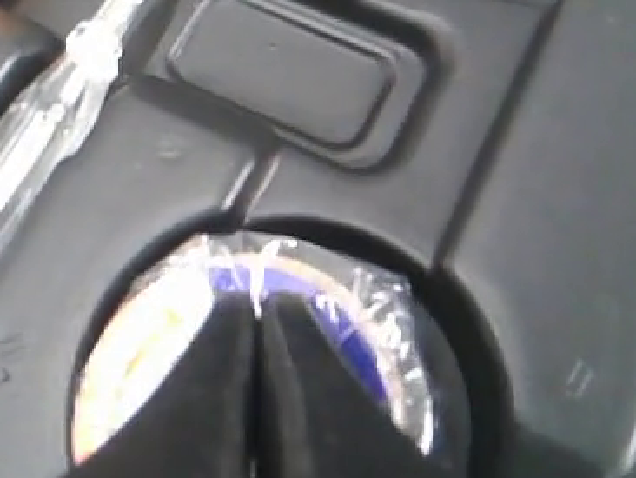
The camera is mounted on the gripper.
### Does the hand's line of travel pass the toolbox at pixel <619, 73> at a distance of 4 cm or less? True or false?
false

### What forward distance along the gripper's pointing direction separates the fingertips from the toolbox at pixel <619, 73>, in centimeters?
3.2

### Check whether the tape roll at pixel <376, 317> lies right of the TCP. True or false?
true

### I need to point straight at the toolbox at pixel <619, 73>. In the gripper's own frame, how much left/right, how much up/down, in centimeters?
right 6.1, then up 3.5

